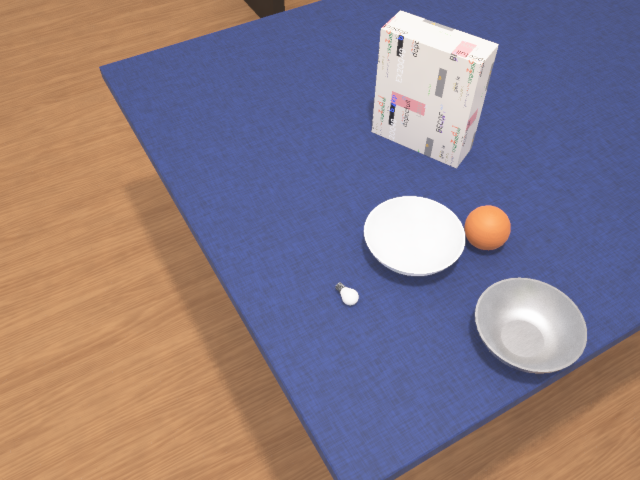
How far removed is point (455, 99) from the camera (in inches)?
37.70

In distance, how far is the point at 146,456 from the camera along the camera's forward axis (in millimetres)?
1360

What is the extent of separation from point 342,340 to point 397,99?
0.42m

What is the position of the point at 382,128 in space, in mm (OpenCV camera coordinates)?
(110, -196, 1088)

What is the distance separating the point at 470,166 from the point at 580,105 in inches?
11.19

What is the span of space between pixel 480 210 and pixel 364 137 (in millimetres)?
284

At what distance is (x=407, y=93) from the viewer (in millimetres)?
1004

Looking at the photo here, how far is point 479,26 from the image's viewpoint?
4.356 feet

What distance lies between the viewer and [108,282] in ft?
5.43

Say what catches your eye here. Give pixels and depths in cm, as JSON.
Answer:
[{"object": "box", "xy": [431, 86], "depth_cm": 96.7}]

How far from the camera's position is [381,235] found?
0.94 meters

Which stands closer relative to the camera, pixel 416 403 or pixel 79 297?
pixel 416 403

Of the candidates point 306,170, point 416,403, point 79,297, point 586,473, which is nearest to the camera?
point 416,403

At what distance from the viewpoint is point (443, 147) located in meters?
1.04

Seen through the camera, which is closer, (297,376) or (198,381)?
(297,376)

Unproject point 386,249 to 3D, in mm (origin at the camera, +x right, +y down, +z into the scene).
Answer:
(100, 14, 934)

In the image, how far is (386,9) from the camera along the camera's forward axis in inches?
53.90

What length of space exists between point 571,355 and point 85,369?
114.1 cm
